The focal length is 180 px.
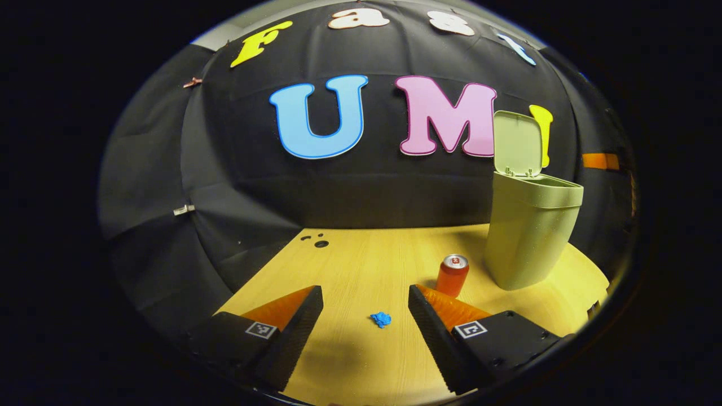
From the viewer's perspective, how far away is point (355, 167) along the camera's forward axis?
0.577 m

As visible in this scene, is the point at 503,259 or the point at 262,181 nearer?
the point at 503,259

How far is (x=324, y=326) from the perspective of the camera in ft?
0.930

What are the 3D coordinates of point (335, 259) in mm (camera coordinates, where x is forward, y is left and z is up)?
(538, 82, -180)

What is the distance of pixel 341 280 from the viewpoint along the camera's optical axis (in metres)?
0.436

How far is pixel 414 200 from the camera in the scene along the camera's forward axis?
61.7 centimetres

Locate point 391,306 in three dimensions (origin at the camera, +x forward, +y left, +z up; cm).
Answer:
(33.4, -6.5, -24.1)

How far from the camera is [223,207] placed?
597 mm

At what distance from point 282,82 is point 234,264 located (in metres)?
0.865

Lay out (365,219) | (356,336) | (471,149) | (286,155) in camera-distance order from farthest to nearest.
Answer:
(365,219)
(286,155)
(471,149)
(356,336)

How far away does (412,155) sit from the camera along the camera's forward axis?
1.759 feet

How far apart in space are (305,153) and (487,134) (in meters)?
0.623

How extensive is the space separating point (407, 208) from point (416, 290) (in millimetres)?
522

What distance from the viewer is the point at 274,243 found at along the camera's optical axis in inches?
29.32

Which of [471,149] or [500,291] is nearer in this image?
[500,291]

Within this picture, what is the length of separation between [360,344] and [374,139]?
599mm

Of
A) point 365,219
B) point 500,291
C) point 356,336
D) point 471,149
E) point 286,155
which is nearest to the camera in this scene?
point 356,336

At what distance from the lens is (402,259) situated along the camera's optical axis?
51.2cm

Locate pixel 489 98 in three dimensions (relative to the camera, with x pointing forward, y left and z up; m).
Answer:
(0.385, -0.437, 0.427)

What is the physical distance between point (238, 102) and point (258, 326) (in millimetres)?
812

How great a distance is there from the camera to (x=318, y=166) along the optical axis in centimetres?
58.5

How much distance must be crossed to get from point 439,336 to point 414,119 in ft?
1.903
